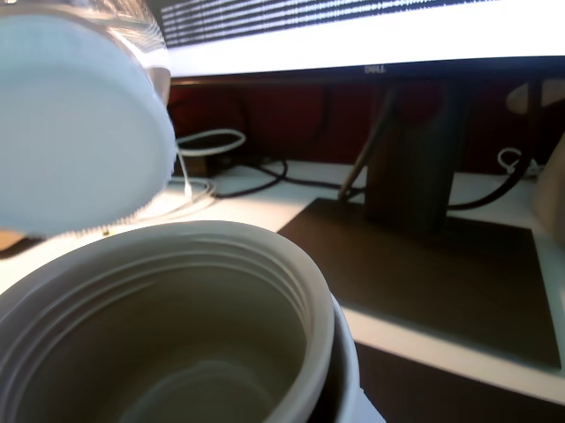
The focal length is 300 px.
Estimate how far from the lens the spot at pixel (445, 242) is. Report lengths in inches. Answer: 10.6 in
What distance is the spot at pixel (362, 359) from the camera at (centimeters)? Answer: 17.4 cm
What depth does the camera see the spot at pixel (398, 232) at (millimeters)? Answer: 293 mm
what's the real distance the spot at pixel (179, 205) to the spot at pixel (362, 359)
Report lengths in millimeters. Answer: 311 mm
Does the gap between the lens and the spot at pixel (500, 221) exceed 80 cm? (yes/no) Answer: no
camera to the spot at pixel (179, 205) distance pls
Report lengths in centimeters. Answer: 39.8 cm
